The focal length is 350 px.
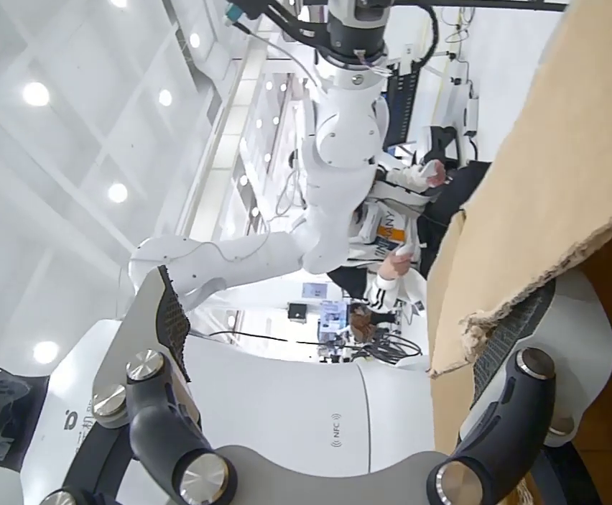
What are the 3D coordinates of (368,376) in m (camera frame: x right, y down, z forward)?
(0.082, 0.173, 0.473)

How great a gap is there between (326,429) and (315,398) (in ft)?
0.141

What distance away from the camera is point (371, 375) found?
475 millimetres

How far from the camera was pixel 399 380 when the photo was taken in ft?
1.513

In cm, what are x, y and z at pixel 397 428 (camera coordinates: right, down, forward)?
(10.9, 21.8, 41.4)

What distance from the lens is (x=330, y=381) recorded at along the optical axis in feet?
1.548

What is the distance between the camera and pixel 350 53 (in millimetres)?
302

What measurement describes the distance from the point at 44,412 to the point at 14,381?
12.7cm

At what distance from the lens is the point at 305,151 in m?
0.424

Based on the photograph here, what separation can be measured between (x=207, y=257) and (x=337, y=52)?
1.321ft

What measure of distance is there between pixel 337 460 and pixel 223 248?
37.9cm

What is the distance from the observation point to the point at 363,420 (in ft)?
1.400

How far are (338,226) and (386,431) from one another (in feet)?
1.008

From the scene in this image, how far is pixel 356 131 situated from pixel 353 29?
0.347 ft

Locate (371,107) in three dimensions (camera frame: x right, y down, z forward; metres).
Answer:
(0.063, -0.151, 0.347)

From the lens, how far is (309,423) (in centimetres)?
43.3

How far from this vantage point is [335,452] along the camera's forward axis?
40.7 cm

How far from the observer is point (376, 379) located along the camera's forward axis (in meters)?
0.467
